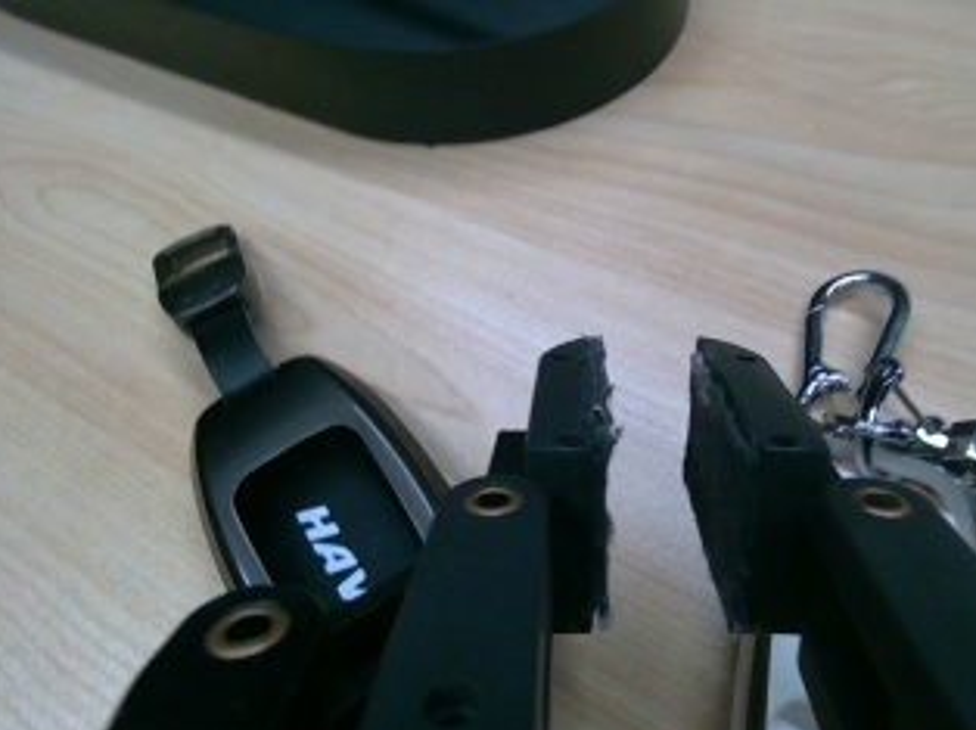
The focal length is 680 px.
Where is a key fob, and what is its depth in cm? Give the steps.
Pixel: (318, 473)
Endpoints: (201, 495), (340, 371)
Size in pixels = √((340 − 201)² + (495 − 371)²) = 186 px
Actual size ≈ 3.3 cm
Depth = focal length × actual size ÷ size in pixels = 680 × 3.3 ÷ 186 = 12.1 cm
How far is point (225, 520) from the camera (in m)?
0.119
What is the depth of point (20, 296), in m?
0.173
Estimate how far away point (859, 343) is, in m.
0.156
